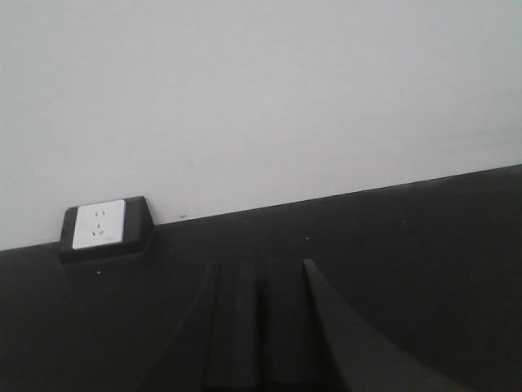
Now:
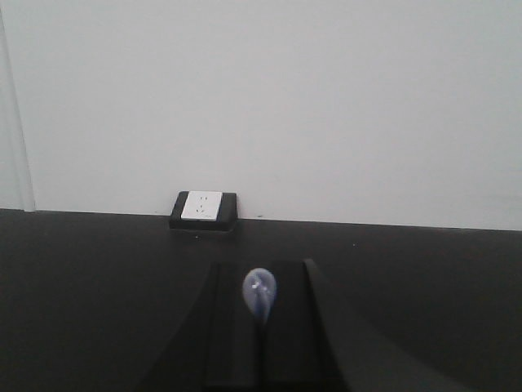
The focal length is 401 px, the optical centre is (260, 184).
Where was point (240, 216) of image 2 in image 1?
[157, 222]
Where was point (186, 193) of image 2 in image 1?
[74, 210]
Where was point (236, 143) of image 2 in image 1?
[125, 131]
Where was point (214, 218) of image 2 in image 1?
[118, 240]
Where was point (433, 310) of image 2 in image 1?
[429, 336]
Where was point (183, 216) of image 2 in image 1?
[75, 246]
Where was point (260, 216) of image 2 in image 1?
[184, 217]
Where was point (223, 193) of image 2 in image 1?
[126, 201]
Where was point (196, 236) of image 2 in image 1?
[99, 270]
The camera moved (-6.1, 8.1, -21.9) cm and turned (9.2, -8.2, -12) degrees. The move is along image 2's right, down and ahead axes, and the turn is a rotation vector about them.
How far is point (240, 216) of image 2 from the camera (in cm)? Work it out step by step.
Match in image 1: (157, 222)
Lens distortion: small
Without the rotation = (157, 222) rotated by (-9.2, 8.2, 12) degrees = (202, 270)
Shift in y = 270 - 216 = 54 px
Pixels from centre = 270 - 184 = 86 px
Depth = (focal length × move down - pixels from centre × move ahead) / shift = (401 × 8.1 - 86 × (-21.9)) / 54 = (3248.1 - (-1883.4)) / 54 = 5131.5 / 54 = 95.0 cm
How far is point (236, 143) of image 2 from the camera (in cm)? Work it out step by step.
Match in image 1: (125, 131)
Lens distortion: small
Without the rotation = (125, 131) rotated by (-9.2, 8.2, 12) degrees = (194, 176)
Shift in x = 194 - 236 = -42 px
Pixels from centre = 194 - 260 = -66 px
Depth = (focal length × move right - pixels from centre × move ahead) / shift = (401 × (-6.1) - (-66) × (-21.9)) / (-42) = (-2446.1 - 1445.4) / (-42) = -3891.5 / (-42) = 92.7 cm
